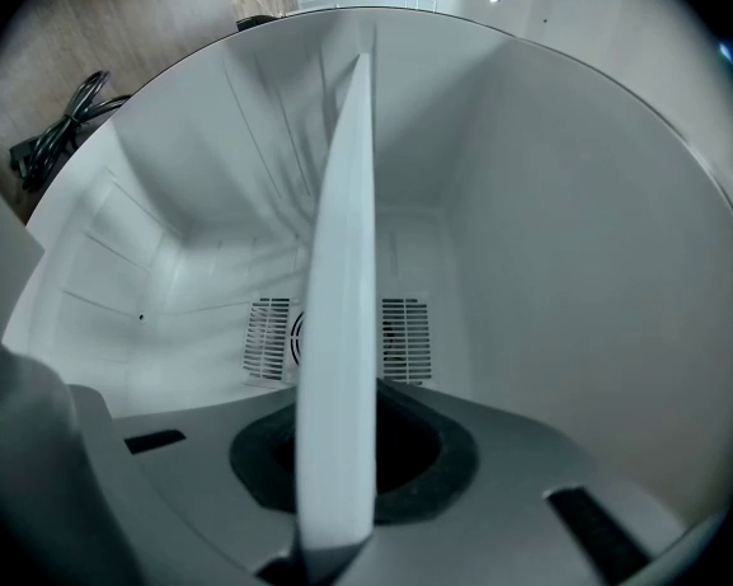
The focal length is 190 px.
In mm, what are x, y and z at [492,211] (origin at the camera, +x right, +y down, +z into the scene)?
(113, -73, 147)

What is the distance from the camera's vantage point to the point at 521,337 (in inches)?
5.24

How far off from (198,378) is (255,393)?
80 mm

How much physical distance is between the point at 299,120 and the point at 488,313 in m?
0.252

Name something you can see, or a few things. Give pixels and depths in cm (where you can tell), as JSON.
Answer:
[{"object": "white shelf", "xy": [342, 323]}, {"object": "vent grille", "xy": [269, 341], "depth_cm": 18.5}]

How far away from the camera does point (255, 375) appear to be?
0.175 metres

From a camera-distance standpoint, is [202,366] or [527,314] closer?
[527,314]

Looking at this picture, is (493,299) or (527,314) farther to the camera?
(493,299)

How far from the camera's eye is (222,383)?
168 mm

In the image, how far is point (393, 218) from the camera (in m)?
0.227

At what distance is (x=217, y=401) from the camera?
16.3 cm

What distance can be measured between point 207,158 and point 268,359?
22.9cm

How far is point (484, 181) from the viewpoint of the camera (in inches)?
5.79

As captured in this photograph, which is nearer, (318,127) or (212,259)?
(318,127)

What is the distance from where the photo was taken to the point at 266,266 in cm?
20.9

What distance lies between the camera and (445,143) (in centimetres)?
14.9

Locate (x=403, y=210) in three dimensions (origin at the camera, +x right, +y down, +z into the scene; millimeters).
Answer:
(47, -104, 228)

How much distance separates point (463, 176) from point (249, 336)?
28.9 centimetres
